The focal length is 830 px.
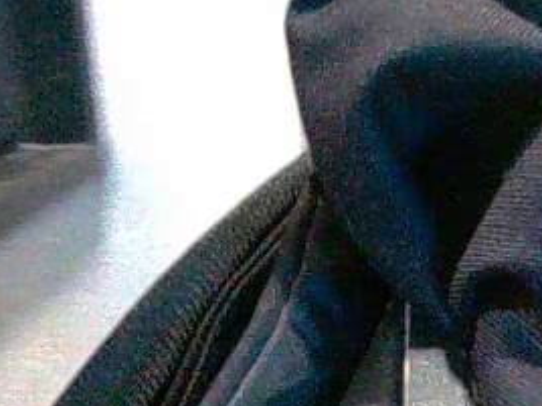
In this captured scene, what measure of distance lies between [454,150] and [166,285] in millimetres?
34

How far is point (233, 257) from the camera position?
93mm

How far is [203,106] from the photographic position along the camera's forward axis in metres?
0.601

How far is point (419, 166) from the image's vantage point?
84mm

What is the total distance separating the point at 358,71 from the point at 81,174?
20.45 inches

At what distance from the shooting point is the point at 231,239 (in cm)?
9.4

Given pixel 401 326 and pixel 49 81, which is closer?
pixel 401 326

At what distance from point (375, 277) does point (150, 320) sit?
0.94 inches

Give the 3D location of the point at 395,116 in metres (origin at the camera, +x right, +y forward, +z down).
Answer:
(0.012, 0.081, -0.009)

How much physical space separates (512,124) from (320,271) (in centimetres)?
2.5

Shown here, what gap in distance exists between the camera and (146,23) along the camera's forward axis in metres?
0.593

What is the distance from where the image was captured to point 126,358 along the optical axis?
0.288 feet

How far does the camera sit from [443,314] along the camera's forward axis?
0.080 metres

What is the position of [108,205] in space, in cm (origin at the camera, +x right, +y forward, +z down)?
(-11.5, 60.8, 0.0)

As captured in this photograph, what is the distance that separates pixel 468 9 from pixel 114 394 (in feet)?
0.172

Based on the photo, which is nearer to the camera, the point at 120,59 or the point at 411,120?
the point at 411,120

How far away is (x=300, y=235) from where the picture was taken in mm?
90

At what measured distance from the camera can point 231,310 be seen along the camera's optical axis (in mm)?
89

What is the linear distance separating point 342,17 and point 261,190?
0.024 m

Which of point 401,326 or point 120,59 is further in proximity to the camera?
point 120,59

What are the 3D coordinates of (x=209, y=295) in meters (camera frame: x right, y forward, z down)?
(-0.006, 0.090, 0.010)
